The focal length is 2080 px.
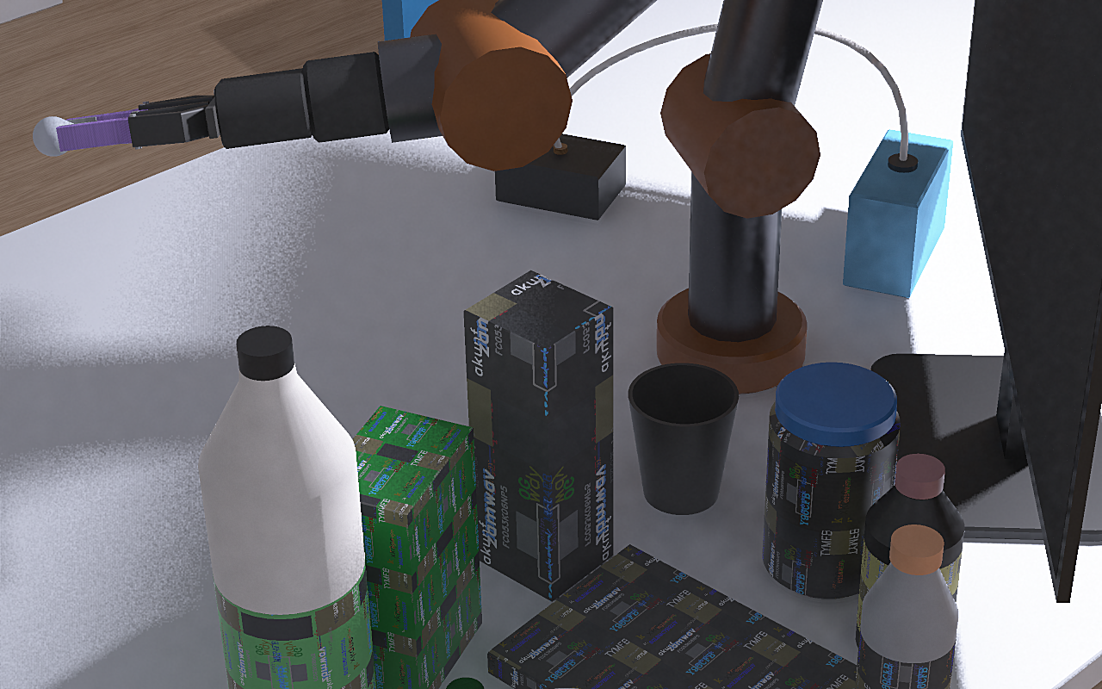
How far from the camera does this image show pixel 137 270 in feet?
5.839

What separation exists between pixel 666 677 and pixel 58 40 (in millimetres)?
2649

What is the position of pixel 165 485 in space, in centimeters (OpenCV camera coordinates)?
(-28.3, 10.3, 152.7)

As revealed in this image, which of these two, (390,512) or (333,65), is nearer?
(390,512)

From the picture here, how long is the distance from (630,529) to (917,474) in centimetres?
25.8

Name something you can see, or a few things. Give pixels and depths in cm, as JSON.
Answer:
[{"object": "cup", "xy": [682, 450], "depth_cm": 144.5}]

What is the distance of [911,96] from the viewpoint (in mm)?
2024

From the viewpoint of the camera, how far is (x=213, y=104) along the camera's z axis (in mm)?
1369

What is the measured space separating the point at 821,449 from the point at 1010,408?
8.87 inches

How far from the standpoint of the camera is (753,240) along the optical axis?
1561 millimetres

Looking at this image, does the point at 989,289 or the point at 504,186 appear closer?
the point at 989,289

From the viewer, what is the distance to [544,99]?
1370 mm

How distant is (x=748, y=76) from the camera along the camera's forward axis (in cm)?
148.9

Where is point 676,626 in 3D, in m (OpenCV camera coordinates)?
(0.082, 0.185, 1.362)

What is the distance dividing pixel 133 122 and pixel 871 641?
1.891 ft

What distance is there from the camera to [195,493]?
151.8 cm

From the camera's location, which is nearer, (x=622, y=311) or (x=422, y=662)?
(x=422, y=662)

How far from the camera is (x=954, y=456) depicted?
4.998 feet
